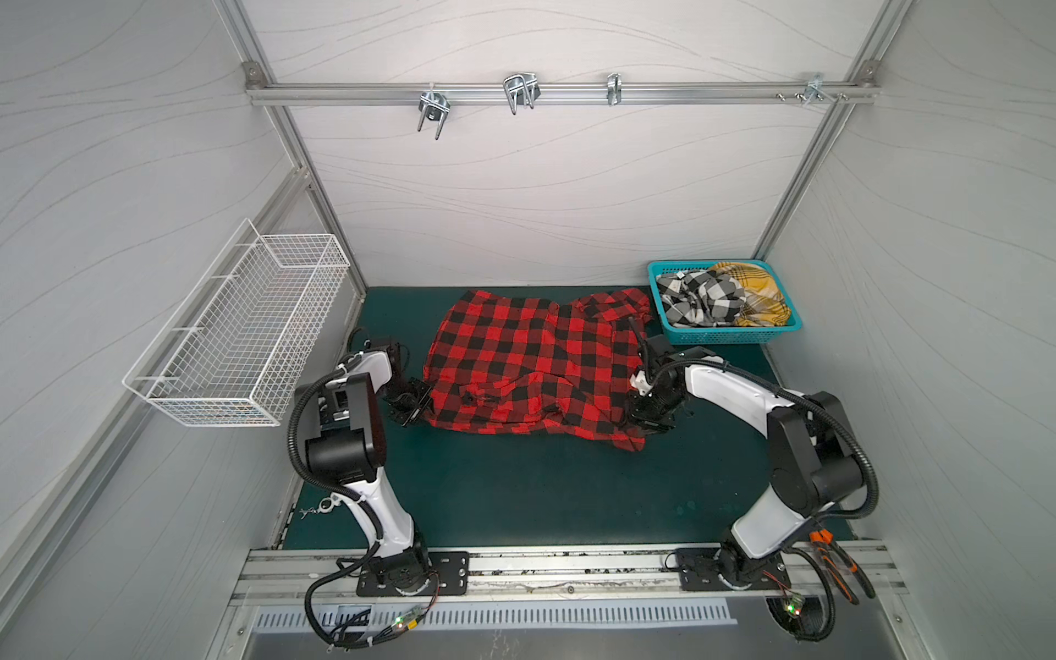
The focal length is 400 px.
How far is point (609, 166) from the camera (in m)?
0.97
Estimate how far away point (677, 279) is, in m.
1.16
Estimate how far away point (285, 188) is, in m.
0.89
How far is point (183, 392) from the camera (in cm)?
60.5
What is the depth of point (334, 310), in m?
0.76
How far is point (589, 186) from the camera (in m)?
1.01
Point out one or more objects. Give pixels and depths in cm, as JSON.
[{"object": "white wire basket", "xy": [237, 346], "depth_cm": 70.1}, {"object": "teal plastic basket", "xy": [656, 269], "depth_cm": 117.9}, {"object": "aluminium cross rail", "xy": [255, 93], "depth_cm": 78.7}, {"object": "black white plaid shirt", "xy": [689, 298], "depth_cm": 112.6}]
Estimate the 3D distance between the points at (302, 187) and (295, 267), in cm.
22.1
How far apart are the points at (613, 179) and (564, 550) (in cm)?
83.0
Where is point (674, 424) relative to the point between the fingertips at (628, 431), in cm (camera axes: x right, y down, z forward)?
7.7, -3.4, -7.5
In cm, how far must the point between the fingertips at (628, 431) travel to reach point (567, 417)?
13.9
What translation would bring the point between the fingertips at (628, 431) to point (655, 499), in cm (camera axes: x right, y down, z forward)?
4.5, 12.9, -5.1
